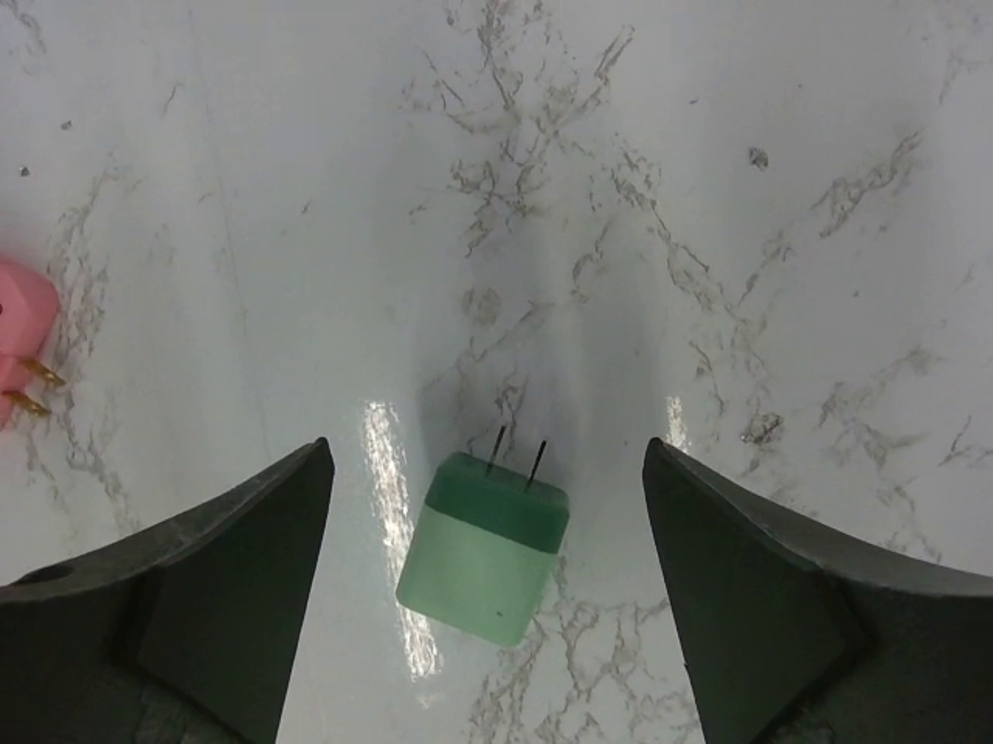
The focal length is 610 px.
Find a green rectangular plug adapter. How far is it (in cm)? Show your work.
Location: (491, 523)
Opposite edges: (455, 626), (512, 471)
Size in the image = √((512 - 455)² + (626 - 471)²) = 165 px
Actual size ≈ 4.8 cm
Distance = focal length · actual size / size in the image = 610 · 4.8 / 165 = 17.7 cm
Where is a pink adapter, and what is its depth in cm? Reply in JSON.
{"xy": [28, 301], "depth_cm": 20.0}
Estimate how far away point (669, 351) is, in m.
0.19
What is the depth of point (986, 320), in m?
0.18
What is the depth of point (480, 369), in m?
0.20
